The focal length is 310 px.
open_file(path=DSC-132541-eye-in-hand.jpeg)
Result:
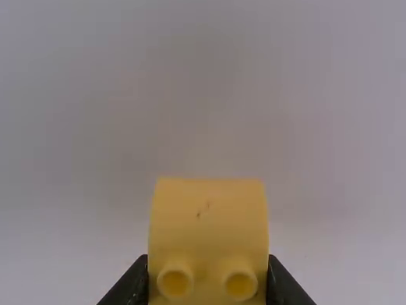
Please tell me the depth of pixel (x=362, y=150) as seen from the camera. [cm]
12.8 centimetres from the camera.
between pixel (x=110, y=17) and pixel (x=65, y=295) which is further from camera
Looks like pixel (x=65, y=295).
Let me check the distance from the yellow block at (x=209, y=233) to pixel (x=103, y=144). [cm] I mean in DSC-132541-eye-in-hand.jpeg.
Estimated: 6.3 centimetres.
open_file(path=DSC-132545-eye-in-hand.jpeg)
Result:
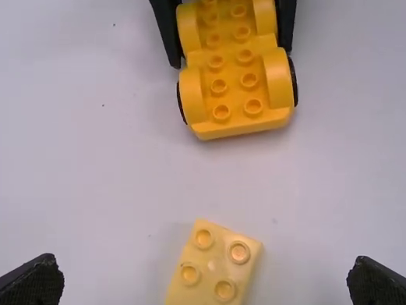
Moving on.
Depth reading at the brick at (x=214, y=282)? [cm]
About 12.7 centimetres from the camera.
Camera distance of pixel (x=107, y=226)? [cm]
17.0 centimetres.
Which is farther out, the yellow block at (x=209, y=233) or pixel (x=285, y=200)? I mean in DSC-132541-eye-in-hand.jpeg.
Pixel (x=285, y=200) is deeper.
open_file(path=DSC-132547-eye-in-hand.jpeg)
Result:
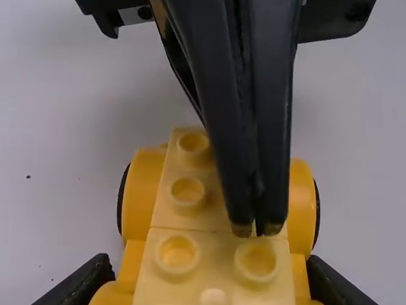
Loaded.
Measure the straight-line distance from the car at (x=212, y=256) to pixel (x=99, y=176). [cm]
roughly 7.8 centimetres
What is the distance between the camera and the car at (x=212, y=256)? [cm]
About 6.4 centimetres from the camera.
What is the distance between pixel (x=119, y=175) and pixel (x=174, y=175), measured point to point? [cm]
Best guess: 5.7 centimetres.
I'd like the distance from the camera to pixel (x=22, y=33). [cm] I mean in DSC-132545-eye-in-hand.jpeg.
About 25.8 centimetres from the camera.
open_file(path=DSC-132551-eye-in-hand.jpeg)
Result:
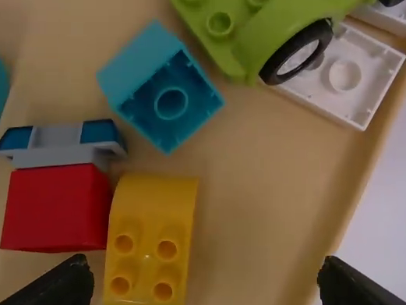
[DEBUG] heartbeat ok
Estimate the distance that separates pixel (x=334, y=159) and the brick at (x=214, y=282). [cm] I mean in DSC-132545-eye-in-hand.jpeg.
Roughly 8.7 centimetres in a straight line.
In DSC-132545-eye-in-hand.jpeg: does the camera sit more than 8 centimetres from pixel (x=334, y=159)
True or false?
true
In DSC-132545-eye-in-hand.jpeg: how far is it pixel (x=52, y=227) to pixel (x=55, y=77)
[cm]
Somewhere around 11.4 centimetres.
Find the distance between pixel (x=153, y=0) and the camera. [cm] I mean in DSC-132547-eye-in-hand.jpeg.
It's roughly 9.8 centimetres from the lens.
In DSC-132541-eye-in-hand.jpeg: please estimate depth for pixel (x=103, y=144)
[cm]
12.2 centimetres, roughly.
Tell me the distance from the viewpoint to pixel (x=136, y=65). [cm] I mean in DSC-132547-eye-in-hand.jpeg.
The camera is 18.0 centimetres from pixel (x=136, y=65).
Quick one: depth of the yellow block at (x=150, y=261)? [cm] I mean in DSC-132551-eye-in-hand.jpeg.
It's about 11.3 centimetres away.
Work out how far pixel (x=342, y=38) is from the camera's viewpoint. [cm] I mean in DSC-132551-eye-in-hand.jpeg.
I'd estimate 11.8 centimetres.
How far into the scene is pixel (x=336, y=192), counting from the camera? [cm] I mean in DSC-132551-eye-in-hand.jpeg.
About 12.8 centimetres from the camera.
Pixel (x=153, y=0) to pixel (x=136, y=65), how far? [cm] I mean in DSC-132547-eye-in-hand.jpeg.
Somewhere around 8.6 centimetres.
